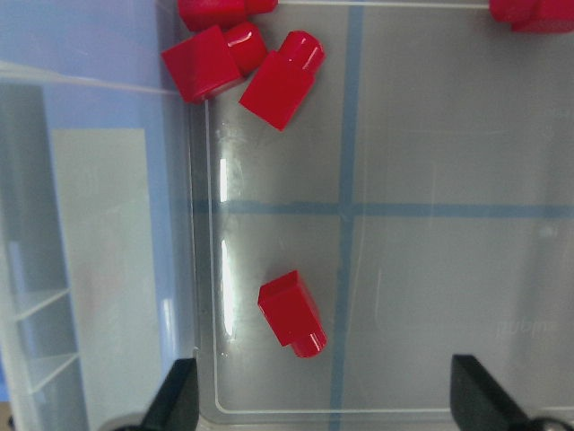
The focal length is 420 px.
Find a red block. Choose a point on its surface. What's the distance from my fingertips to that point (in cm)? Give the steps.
Where the fingertips would meet: pixel (321, 366), depth ≈ 16.0 cm
Red block: pixel (285, 303), depth ≈ 28.3 cm
Ahead = object depth - fingertip depth = 28.3 - 16.0 = 12.3 cm
Right of the fingertips ≈ -1.5 cm
Down from the fingertips ≈ 0.1 cm
Distance = √(ahead² + right² + down²) = √(12.3² + (-1.5)² + 0.1²) = 12.4 cm
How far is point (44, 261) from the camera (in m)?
0.151
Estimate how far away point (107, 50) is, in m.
0.189
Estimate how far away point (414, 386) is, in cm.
34.2
